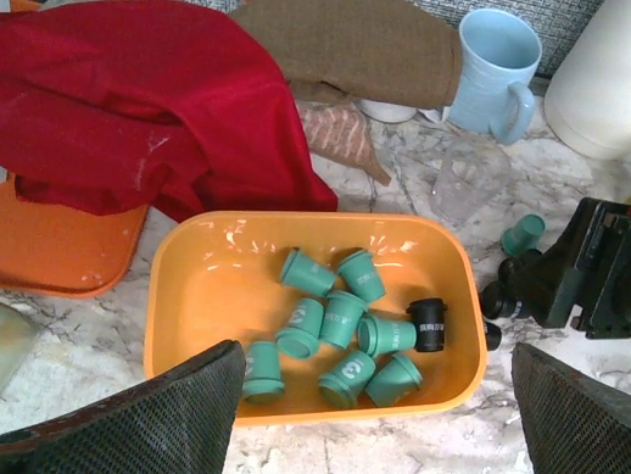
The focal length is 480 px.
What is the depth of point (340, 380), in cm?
36.1
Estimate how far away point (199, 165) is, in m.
0.380
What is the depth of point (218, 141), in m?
0.387
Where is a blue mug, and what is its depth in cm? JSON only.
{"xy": [501, 48], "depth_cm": 51.2}
